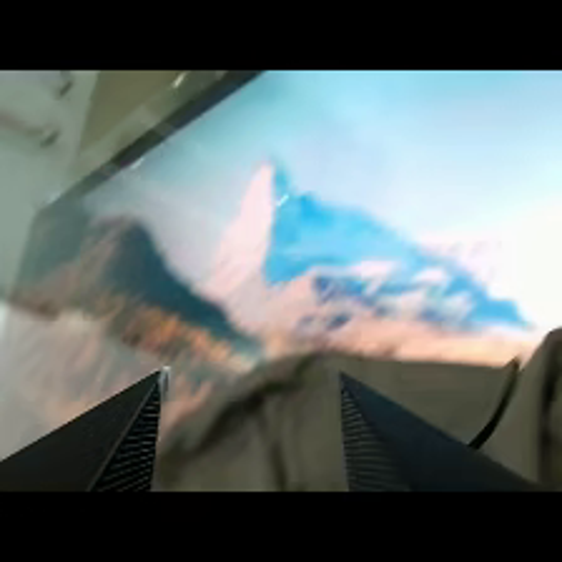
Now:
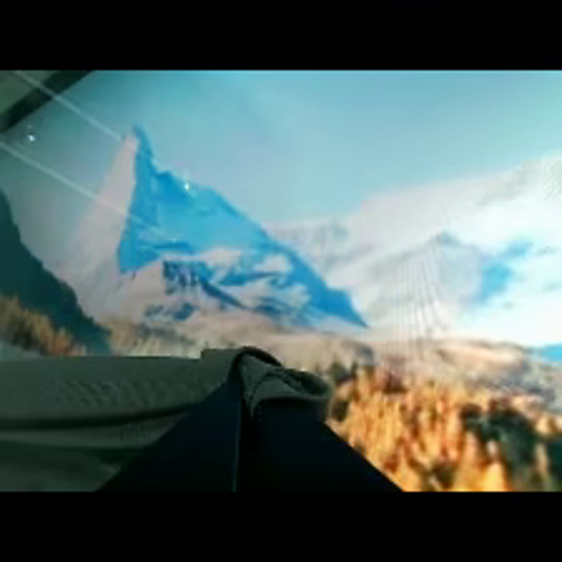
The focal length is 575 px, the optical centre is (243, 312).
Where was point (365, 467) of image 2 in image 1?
on the gripper
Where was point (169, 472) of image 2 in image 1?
on the gripper
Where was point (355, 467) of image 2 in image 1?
on the gripper
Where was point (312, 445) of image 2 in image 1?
on the gripper
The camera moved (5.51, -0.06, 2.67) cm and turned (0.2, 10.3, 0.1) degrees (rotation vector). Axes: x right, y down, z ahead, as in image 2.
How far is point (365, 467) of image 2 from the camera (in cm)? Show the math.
Match in image 1: it moves with the camera, so can't triangulate
Estimated depth ≈ 13.0 cm
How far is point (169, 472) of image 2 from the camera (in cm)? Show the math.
Match in image 1: it moves with the camera, so can't triangulate
Estimated depth ≈ 12.8 cm
